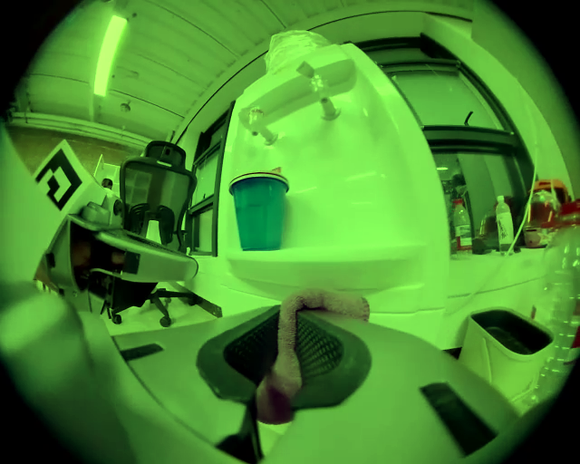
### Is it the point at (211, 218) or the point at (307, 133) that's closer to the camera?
point at (307, 133)

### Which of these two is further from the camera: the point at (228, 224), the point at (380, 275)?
point at (228, 224)

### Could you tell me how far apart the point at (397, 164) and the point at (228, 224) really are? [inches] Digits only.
9.2

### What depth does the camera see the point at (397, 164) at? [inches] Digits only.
4.3

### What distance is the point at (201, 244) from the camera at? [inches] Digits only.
70.6

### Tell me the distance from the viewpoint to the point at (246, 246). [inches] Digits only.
5.5

